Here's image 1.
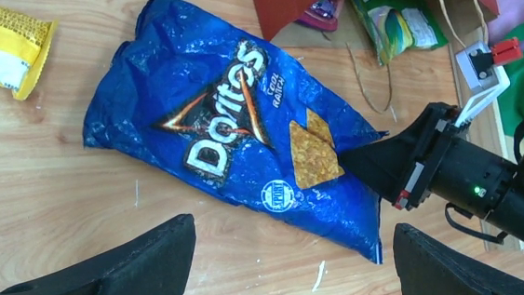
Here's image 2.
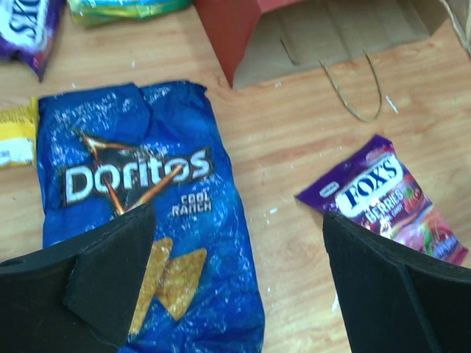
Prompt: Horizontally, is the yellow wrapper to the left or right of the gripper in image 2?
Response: left

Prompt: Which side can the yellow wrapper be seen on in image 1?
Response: left

